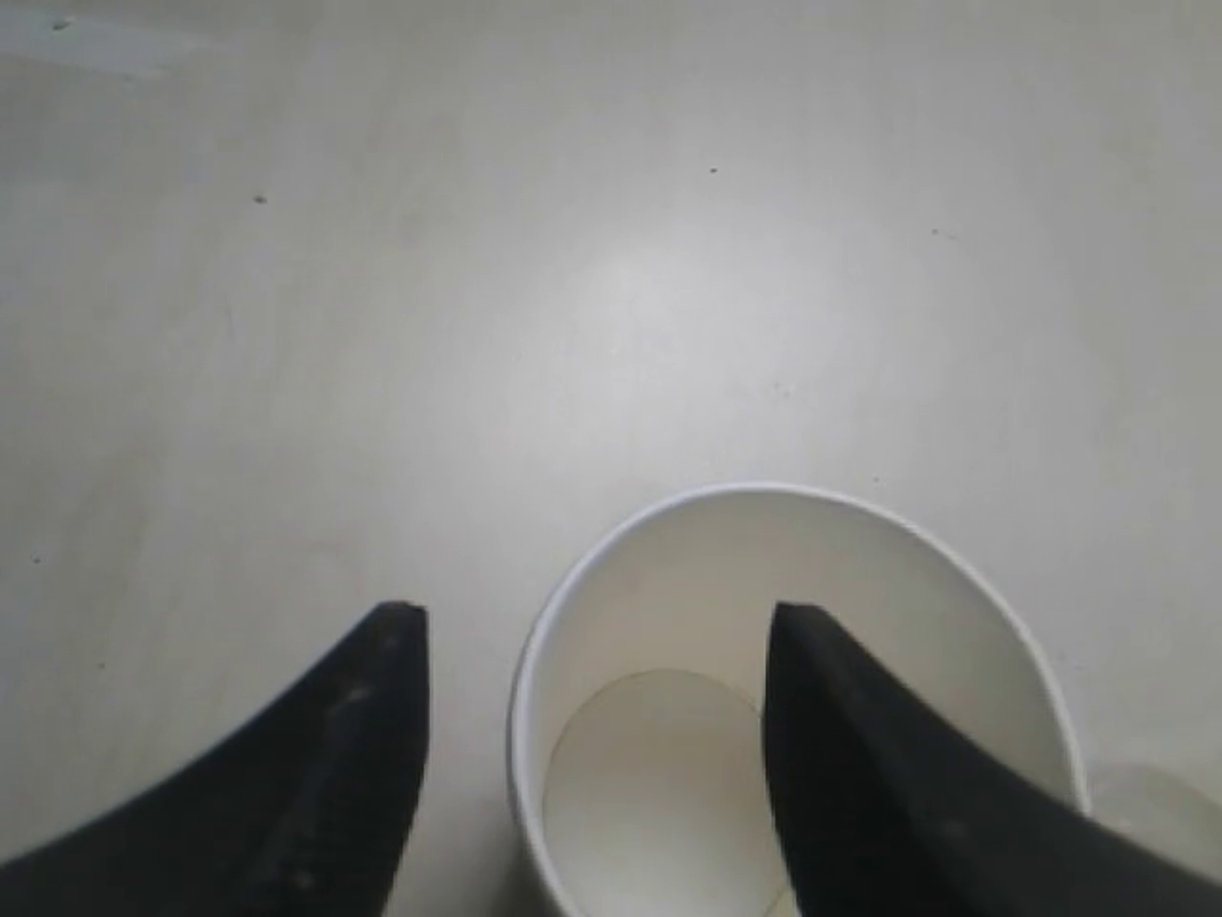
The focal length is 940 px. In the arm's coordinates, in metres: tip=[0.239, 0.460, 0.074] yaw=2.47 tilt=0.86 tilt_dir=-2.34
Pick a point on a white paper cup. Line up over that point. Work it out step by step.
White paper cup: at (669, 765)
Spot straight below the gripper: (548, 767)
Offset right in the picture ≈ 0.025 m
Offset up in the picture ≈ 0.001 m
Picture right, in the arm's axes = (cos(yaw), sin(yaw)) = (cos(2.47), sin(2.47)) = (-0.783, 0.622)
Picture up, in the arm's axes = (-sin(yaw), cos(yaw)) = (-0.622, -0.783)
Move = offset right × picture right + offset up × picture up = 0.025 × (-0.783, 0.622) + 0.001 × (-0.622, -0.783) = (-0.020, 0.015) m
Goal = tip + move = (0.239, 0.460) + (-0.020, 0.015) = (0.219, 0.475) m
Length of the move = √((-0.020)² + 0.015²) = 0.025 m
Lined up before the move (within 0.02 m)? 0.025 ≥ 0.02, so no
